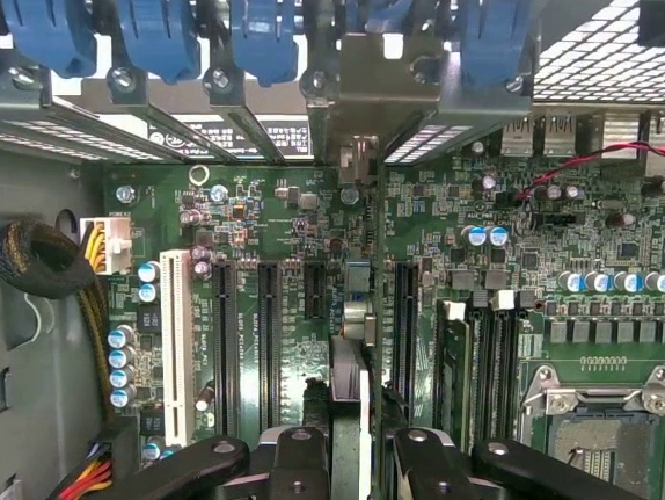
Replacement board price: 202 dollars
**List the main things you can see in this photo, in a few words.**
Circuit board, slots, wires, blue clips, gripper fingers

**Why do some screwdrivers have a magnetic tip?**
A magnetic tip holds steel screws in place so they are easier to position and less likely to drop.

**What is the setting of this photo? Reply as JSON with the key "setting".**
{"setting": "inside an open computer case"}

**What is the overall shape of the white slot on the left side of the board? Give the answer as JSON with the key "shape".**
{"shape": "long narrow rectangle"}

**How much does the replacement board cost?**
202 dollars

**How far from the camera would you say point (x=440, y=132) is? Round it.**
Approx. 12 cm

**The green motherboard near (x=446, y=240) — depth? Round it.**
Approx. 21 cm

